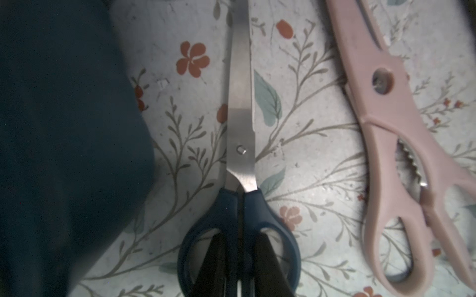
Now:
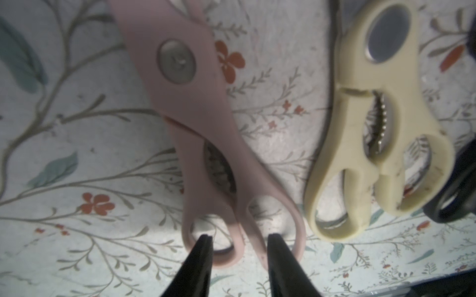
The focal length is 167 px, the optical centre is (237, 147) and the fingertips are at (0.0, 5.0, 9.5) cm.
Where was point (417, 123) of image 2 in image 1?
out of view
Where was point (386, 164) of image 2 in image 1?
out of view
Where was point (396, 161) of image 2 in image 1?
out of view
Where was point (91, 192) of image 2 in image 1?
[287, 205]
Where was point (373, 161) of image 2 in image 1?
out of view
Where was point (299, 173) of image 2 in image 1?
[470, 166]
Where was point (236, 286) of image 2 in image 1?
out of view
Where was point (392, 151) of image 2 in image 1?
out of view
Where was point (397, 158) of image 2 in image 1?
out of view
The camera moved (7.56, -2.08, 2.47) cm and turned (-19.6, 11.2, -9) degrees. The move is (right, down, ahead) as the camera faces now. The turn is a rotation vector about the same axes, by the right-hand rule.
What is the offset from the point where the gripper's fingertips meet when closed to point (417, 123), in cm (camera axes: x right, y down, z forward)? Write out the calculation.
Same point in image 1: out of view, so can't triangulate
Depth by eye ~ 7.6 cm
Right of the camera = (x - centre x) * depth / focal length = (417 - 237) * 7.6 / 167 = 8.2 cm
Down from the camera = (y - centre y) * depth / focal length = (123 - 147) * 7.6 / 167 = -1.1 cm
From the fingertips = (right, down, depth) - fingertips = (8.2, -1.1, 7.6) - (0.0, 5.0, 9.5) = (8.2, -6.1, -1.9) cm
Between the fingers? no
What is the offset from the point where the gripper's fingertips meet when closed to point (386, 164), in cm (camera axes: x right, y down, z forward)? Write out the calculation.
Same point in image 1: out of view, so can't triangulate
Depth by eye ~ 8.5 cm
Right of the camera = (x - centre x) * depth / focal length = (386 - 237) * 8.5 / 167 = 7.6 cm
Down from the camera = (y - centre y) * depth / focal length = (164 - 147) * 8.5 / 167 = 0.9 cm
From the fingertips = (right, down, depth) - fingertips = (7.6, 0.9, 8.5) - (0.0, 5.0, 9.5) = (7.6, -4.1, -1.0) cm
Between the fingers? no
